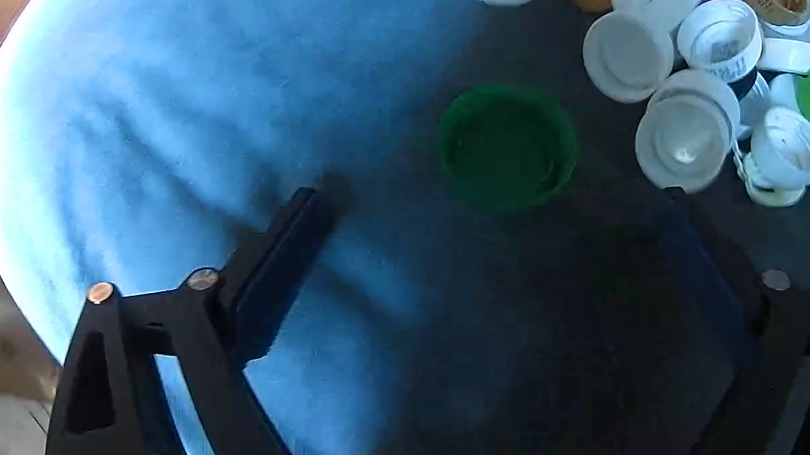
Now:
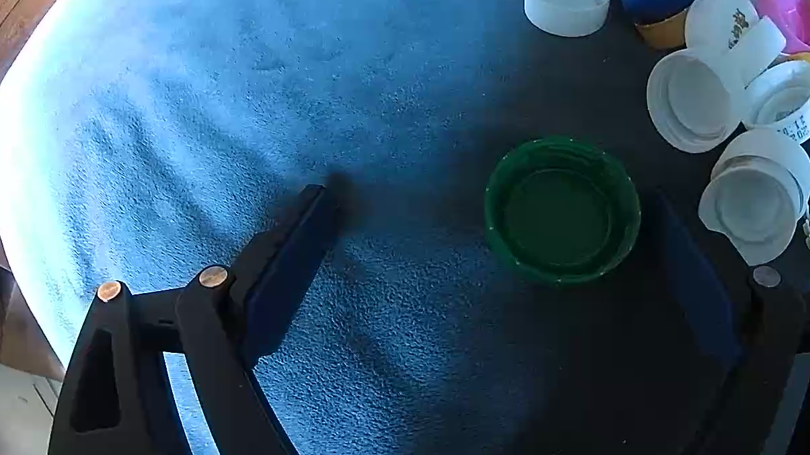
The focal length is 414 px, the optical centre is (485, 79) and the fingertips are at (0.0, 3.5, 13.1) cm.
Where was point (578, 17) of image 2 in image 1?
out of view
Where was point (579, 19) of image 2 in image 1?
out of view
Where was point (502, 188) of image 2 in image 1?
[452, 130]
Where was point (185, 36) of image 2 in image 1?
[159, 28]
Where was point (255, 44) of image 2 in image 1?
[226, 30]
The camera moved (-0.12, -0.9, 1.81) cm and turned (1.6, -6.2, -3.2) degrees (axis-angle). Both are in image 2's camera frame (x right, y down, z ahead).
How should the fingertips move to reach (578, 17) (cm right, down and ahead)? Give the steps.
In image 1: out of view, so can't triangulate
Estimated depth ≈ 14.1 cm
Right of the camera = (x - centre x) · depth / focal length = (578 - 485) · 14.1 / 414 = 3.2 cm
Down from the camera = (y - centre y) · depth / focal length = (17 - 79) · 14.1 / 414 = -2.1 cm
Offset = (right, down, depth) - fingertips = (3.2, -2.1, 14.1) - (0.0, 3.5, 13.1) = (3.2, -5.6, 1.0) cm
If I closed now, would that point be between the fingertips? no
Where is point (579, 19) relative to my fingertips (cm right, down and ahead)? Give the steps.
In image 1: out of view, so can't triangulate
Estimated depth ≈ 14.2 cm
Right of the camera = (x - centre x) · depth / focal length = (579 - 485) · 14.2 / 414 = 3.2 cm
Down from the camera = (y - centre y) · depth / focal length = (19 - 79) · 14.2 / 414 = -2.1 cm
Offset = (right, down, depth) - fingertips = (3.2, -2.1, 14.2) - (0.0, 3.5, 13.1) = (3.2, -5.6, 1.1) cm
If I closed now, would that point be between the fingertips? no
